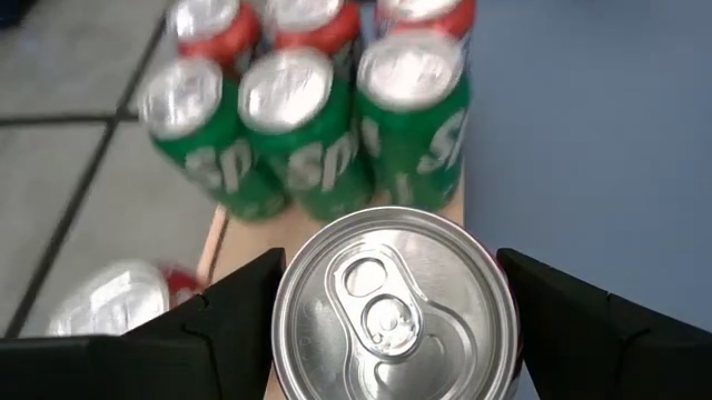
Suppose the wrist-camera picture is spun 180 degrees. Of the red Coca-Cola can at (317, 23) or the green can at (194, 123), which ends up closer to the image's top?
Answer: the green can
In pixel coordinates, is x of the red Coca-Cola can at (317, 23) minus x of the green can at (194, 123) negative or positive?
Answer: positive
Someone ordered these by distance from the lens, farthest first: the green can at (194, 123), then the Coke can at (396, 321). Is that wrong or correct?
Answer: correct
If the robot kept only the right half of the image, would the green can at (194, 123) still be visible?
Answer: no
